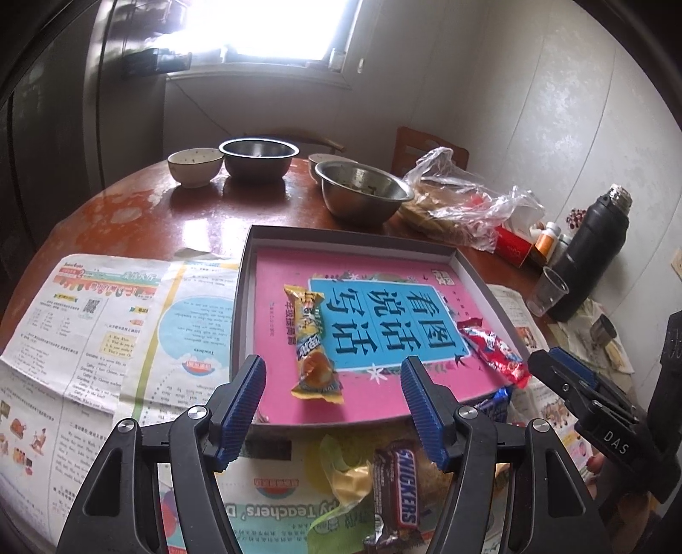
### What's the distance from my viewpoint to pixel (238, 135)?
106.6 centimeters

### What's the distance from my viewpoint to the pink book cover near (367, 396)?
20.2 centimeters

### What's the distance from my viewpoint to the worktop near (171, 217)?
33.5 centimeters

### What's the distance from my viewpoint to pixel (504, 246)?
48.0 centimeters

